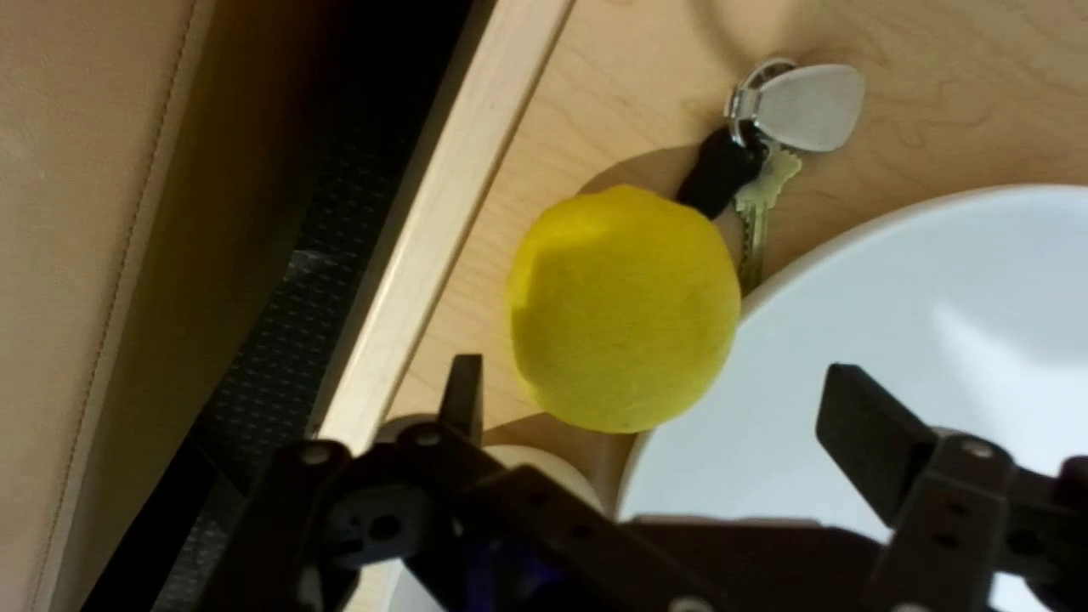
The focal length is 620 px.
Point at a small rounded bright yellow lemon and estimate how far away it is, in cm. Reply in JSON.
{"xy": [621, 286], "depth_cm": 17.1}
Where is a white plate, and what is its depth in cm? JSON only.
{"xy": [938, 298], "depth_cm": 22.9}
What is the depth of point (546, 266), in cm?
17.6
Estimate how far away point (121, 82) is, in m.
0.193
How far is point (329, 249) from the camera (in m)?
0.945
